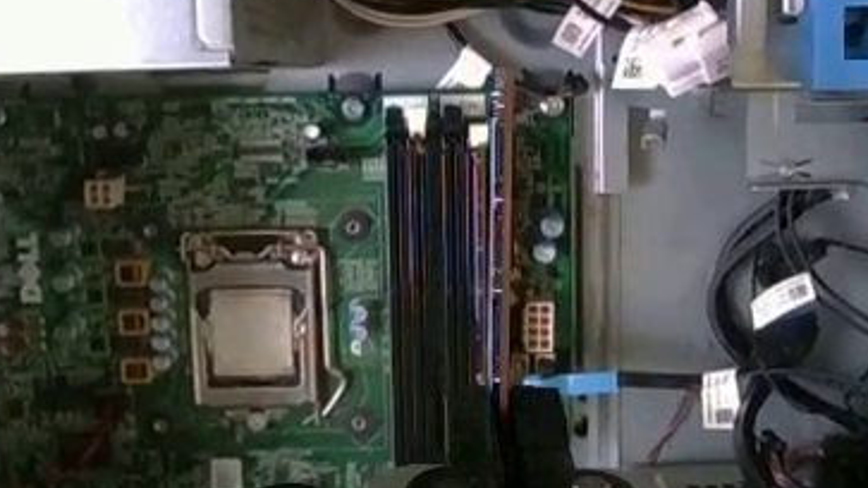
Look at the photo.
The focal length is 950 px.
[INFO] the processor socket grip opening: 51 mm.
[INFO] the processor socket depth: 349 mm.
